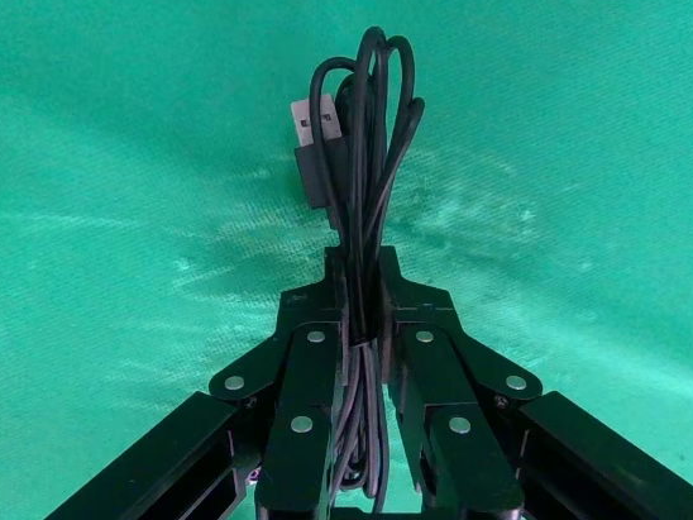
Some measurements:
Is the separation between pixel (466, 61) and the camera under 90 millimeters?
no
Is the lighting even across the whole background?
No, there are brighter, shiny patches and some darker shaded areas.
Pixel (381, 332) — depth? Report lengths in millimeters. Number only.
137
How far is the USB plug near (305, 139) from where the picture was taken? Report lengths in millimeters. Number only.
145
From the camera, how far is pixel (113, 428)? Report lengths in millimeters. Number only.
174
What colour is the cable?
Black
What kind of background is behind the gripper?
A green, fabric-like surface
